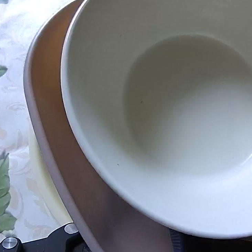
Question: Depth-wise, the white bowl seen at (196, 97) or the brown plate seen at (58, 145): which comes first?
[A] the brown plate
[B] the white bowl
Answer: [A]

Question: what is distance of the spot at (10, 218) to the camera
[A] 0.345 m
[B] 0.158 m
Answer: [B]

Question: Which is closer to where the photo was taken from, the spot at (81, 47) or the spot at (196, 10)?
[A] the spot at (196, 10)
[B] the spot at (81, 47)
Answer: [B]

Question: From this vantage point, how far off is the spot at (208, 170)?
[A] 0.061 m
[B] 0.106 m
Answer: [B]

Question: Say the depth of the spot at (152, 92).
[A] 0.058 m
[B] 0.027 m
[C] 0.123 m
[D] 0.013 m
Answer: [C]

